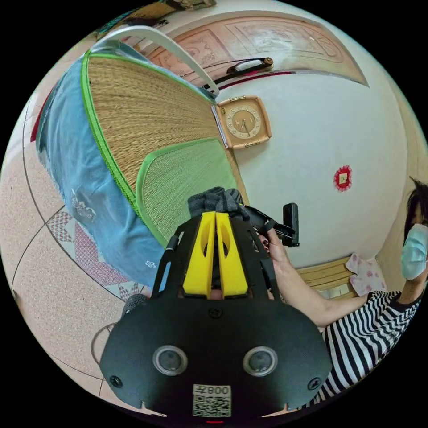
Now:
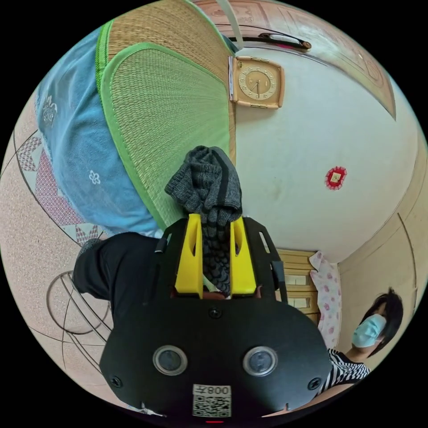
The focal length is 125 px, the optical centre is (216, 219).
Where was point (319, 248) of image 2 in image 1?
[353, 251]
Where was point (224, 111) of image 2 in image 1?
[224, 163]
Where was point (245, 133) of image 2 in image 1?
[248, 171]
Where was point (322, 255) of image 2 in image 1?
[357, 256]
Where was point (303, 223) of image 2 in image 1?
[329, 233]
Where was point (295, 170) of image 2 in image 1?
[304, 188]
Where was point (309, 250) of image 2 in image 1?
[343, 256]
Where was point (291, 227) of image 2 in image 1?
[318, 240]
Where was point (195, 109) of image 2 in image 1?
[203, 182]
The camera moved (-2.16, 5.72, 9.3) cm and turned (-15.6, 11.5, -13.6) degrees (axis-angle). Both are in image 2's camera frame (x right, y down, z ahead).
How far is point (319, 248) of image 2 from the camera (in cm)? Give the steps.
In image 1: (353, 251)
Lens distortion: too large to triangulate
Depth ≈ 170.8 cm
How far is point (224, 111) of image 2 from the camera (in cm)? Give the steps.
In image 1: (224, 163)
Lens distortion: too large to triangulate
Depth ≈ 52.6 cm
